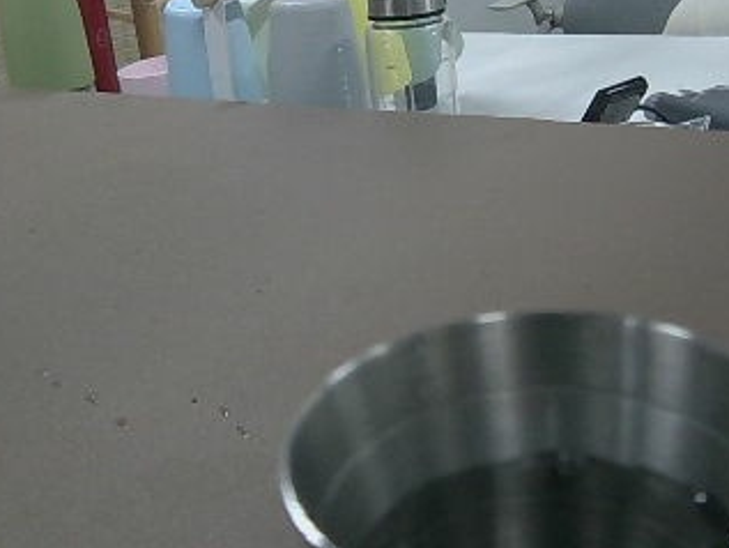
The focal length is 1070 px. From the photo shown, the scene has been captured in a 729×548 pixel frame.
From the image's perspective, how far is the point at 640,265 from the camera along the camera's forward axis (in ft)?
1.327

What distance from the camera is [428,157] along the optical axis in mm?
556

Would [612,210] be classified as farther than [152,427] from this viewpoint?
Yes

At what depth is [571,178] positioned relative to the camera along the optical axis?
50.2cm

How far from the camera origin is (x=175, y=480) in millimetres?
309

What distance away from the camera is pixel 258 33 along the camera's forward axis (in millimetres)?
770

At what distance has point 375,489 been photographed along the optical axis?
11.4 centimetres

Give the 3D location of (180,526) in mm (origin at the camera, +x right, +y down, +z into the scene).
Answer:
(-48, 66, 289)

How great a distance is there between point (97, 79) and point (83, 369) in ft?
2.047

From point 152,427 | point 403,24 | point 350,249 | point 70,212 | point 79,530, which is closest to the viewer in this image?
point 79,530

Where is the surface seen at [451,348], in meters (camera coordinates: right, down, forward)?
(0.009, 0.008, 0.116)

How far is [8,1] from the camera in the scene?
2.827ft

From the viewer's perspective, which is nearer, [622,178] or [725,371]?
[725,371]

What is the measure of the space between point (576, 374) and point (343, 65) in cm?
63.4

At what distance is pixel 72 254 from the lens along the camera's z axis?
0.482 meters

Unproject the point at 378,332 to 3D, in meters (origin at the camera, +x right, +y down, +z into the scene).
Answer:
(0.005, 0.020, 0.379)

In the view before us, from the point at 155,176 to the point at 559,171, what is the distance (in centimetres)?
21.8

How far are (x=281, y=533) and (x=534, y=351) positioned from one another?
0.180 m

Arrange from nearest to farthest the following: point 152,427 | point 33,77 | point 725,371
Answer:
point 725,371 < point 152,427 < point 33,77

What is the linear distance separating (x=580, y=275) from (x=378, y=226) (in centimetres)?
10.4

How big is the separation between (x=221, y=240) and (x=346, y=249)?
0.063 meters

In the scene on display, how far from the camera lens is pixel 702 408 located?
0.354 ft

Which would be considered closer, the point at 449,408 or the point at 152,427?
the point at 449,408
